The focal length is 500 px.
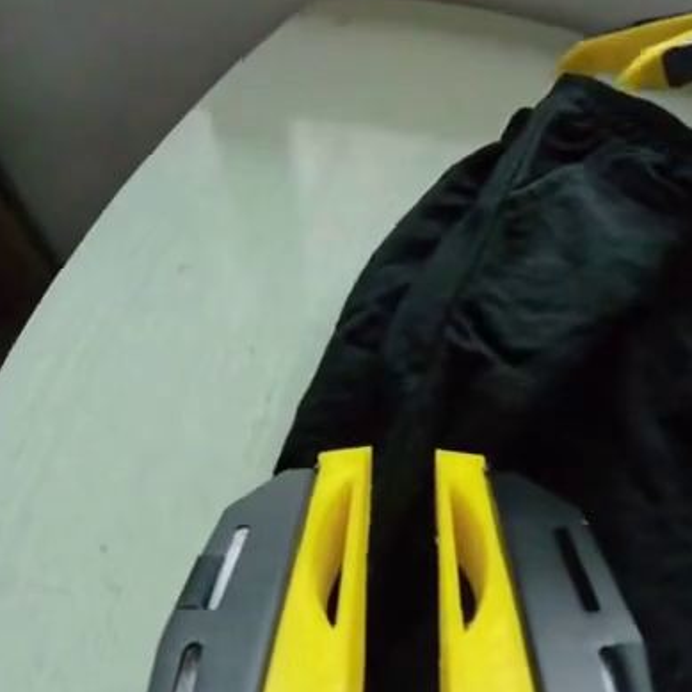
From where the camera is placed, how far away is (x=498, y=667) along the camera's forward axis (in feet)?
0.197

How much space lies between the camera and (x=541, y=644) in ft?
0.203

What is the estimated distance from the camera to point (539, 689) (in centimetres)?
5.5

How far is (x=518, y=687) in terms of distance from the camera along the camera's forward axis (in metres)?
0.056

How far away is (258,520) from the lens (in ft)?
0.311

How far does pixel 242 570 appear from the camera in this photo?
83 millimetres

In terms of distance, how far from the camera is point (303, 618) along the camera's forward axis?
0.239ft

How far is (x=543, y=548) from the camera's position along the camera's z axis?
8.0cm

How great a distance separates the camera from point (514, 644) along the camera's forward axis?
0.207 feet
